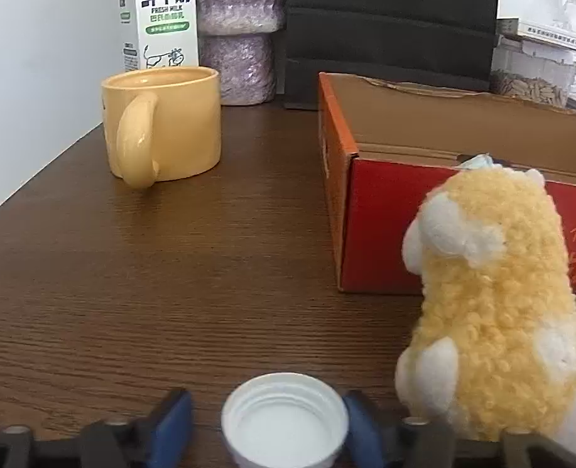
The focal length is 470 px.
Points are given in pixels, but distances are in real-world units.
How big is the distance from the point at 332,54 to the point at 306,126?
0.115 metres

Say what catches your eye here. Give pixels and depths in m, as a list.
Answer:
- table (83, 308): 0.216 m
- red box (381, 229): 0.212 m
- plush toy (498, 321): 0.120 m
- white cap (284, 437): 0.127 m

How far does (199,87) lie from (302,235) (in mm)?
142

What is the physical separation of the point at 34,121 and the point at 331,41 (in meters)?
0.503

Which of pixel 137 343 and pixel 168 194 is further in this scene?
pixel 168 194

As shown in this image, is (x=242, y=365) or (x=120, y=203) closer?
(x=242, y=365)

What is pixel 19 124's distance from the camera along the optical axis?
697 millimetres

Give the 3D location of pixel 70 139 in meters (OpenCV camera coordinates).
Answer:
(-0.357, -0.165, 0.710)

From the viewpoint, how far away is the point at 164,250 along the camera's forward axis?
0.867 feet

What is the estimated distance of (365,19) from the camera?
0.516 meters

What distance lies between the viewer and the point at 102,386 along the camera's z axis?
0.563 ft

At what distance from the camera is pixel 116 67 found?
2.143 feet

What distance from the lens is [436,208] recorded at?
0.471 ft

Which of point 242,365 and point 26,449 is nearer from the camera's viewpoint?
point 26,449

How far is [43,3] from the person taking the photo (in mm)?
600

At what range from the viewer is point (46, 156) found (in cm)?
72.6

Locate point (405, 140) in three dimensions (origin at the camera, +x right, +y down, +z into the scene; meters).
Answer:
(0.108, -0.088, 0.420)

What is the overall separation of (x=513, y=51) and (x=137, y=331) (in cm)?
53.8
